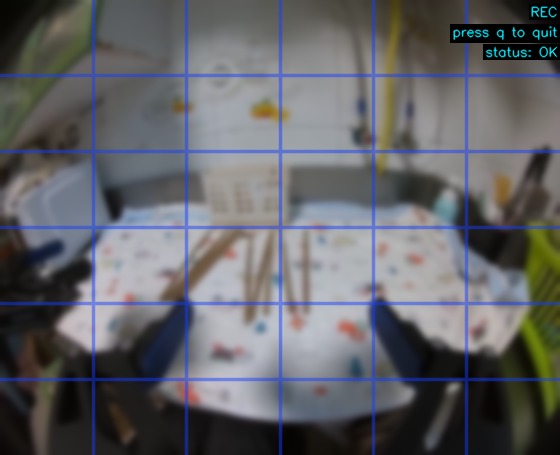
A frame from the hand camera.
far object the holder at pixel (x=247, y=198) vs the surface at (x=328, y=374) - The holder at pixel (x=247, y=198).
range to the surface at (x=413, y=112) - 0.44 m.
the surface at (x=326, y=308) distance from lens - 0.30 m.
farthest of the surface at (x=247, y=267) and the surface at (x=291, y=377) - The surface at (x=247, y=267).
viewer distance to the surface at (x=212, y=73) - 0.42 m.
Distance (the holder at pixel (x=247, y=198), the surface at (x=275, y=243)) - 0.12 m.
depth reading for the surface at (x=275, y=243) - 0.45 m.
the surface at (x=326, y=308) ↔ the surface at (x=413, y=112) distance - 0.57 m.
